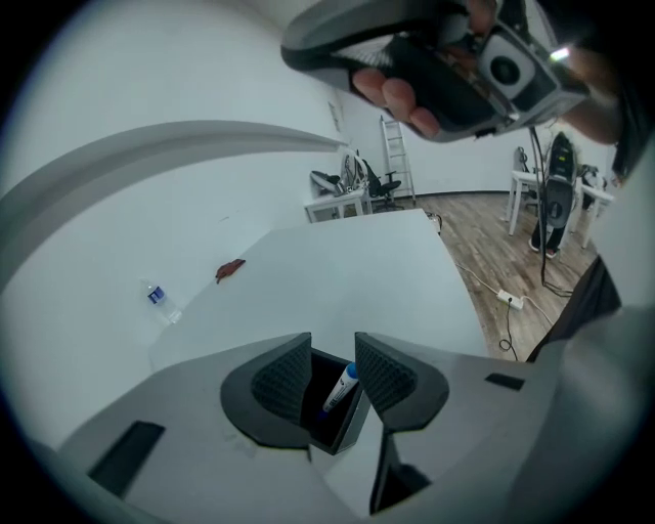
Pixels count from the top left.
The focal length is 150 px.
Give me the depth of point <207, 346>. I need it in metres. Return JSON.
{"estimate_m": 0.318}

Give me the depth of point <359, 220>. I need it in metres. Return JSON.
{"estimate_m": 0.710}

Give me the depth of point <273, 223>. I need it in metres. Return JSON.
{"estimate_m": 1.043}

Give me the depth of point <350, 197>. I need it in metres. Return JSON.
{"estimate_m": 1.261}

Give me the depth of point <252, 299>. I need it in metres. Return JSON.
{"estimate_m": 0.441}

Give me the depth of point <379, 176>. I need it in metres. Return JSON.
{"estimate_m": 3.146}

